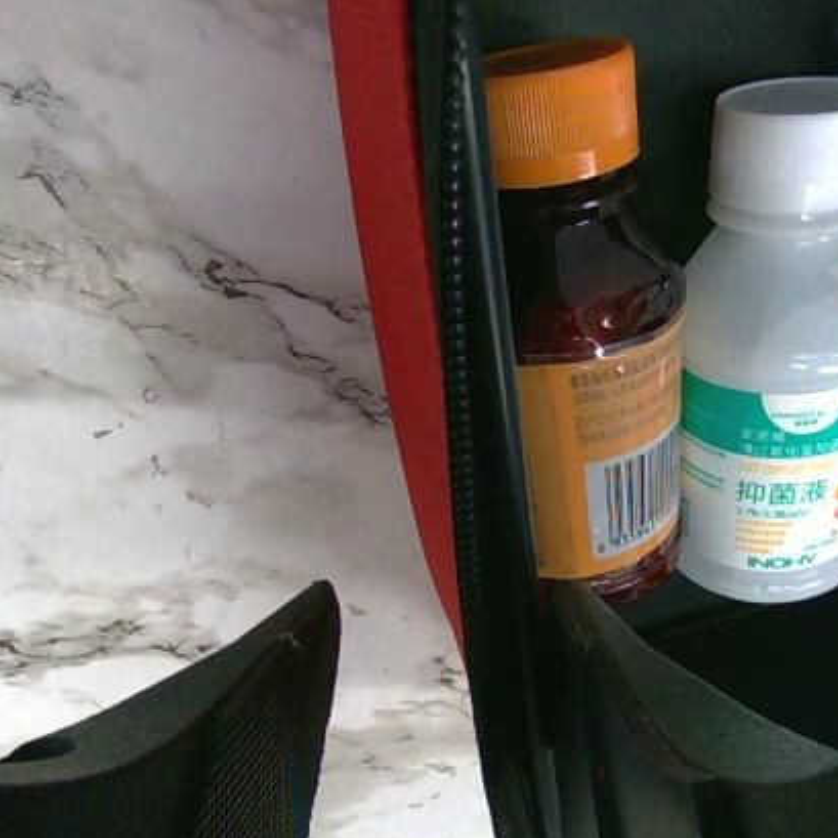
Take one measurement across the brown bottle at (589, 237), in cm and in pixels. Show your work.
Real size ≈ 9.9 cm
Opposite edges: (569, 41), (628, 599)
Size in pixels = √((628 - 569)² + (599 - 41)²) = 561 px
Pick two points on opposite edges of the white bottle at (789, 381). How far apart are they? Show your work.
Real size ≈ 10.2 cm
Opposite edges: (786, 601), (795, 79)
Size in pixels = √((795 - 786)² + (601 - 79)²) = 522 px
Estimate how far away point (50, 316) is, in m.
0.153
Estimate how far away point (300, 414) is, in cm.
17.8
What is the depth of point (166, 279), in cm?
15.4
